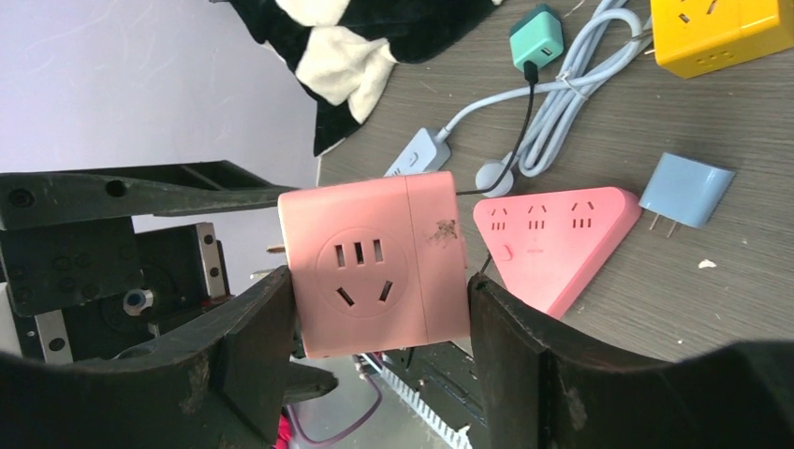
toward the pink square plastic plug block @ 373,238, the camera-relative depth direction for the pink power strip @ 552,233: closer
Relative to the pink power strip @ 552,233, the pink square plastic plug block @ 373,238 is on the left in the image.
